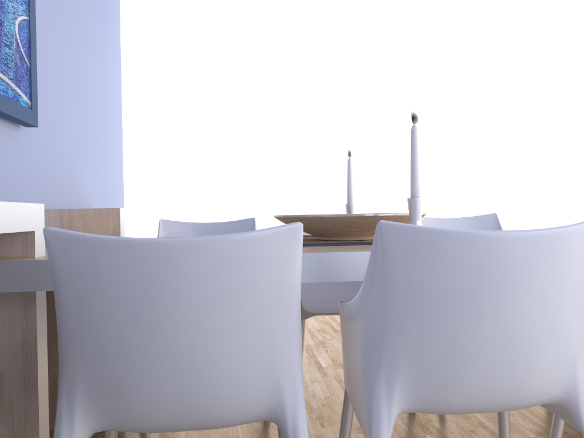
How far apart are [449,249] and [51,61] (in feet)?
7.73

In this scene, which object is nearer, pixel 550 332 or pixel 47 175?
pixel 550 332

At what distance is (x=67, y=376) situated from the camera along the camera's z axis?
0.89 metres

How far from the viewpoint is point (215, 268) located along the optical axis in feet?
2.72

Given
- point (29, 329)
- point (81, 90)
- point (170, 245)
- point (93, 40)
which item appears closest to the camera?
point (170, 245)

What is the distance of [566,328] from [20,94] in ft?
6.64

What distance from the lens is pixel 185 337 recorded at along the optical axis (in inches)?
33.1

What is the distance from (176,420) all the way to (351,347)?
15.8 inches

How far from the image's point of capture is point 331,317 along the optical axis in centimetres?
389

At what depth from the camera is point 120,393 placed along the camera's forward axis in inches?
34.2

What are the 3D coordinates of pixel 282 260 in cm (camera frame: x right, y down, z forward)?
(-2, 7, 88)

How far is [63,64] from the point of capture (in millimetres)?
2699

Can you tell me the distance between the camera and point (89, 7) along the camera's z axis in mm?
3196

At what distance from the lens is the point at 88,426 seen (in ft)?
2.95

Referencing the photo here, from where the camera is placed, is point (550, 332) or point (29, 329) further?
point (29, 329)

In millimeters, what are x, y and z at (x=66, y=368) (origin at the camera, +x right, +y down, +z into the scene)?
(-394, 261, 884)

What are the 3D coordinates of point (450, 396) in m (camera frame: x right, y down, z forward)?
(0.30, 0.33, 0.94)

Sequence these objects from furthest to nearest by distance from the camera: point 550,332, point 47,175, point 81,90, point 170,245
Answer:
point 81,90 > point 47,175 > point 550,332 > point 170,245

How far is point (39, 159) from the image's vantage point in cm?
235

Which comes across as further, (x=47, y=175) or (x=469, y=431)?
(x=47, y=175)

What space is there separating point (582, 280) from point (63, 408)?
97 cm

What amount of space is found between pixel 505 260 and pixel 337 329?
2700mm

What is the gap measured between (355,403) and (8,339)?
78cm
